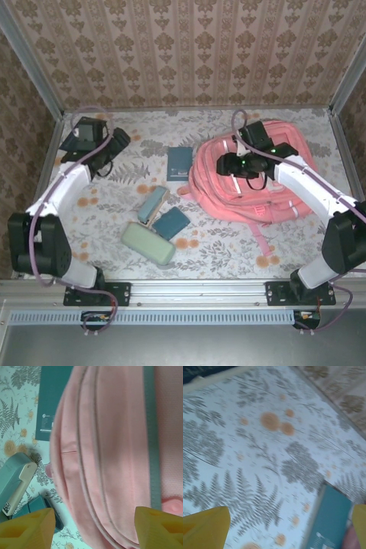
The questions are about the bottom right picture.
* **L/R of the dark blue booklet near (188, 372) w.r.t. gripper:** left
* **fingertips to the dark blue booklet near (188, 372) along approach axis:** 19 centimeters
